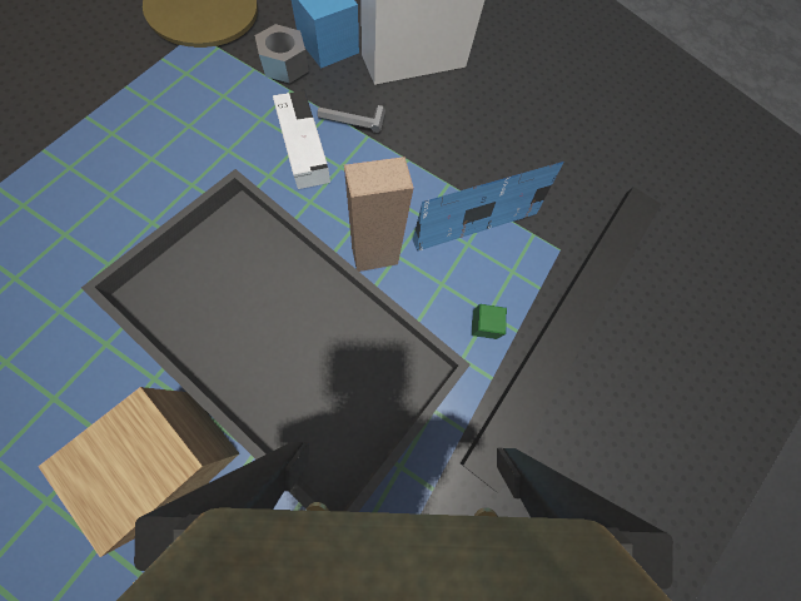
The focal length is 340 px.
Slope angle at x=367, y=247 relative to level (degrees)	90
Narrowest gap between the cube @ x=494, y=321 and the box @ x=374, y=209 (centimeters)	6.6
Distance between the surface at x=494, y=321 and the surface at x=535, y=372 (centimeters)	4.6
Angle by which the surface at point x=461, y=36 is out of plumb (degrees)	0
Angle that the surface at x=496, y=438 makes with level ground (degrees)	0
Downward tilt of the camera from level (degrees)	71
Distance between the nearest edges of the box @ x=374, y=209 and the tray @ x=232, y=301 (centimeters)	0.4
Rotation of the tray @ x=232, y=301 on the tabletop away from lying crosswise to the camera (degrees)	40
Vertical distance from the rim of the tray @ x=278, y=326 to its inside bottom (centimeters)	1.5
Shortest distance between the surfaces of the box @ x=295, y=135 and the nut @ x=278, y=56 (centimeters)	3.2
